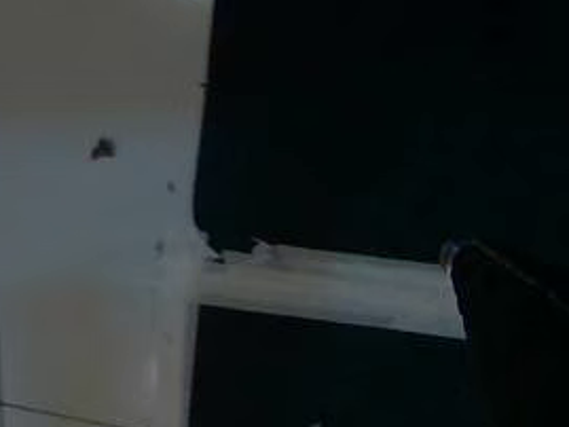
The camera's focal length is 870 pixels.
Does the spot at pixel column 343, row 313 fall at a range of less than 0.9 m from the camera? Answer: yes
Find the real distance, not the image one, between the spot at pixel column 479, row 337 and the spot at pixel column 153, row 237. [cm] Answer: 54.8
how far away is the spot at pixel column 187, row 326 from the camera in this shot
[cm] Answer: 68.5
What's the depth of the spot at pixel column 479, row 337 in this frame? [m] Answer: 0.111
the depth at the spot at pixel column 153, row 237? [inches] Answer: 25.4
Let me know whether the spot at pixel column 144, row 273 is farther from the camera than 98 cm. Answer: no
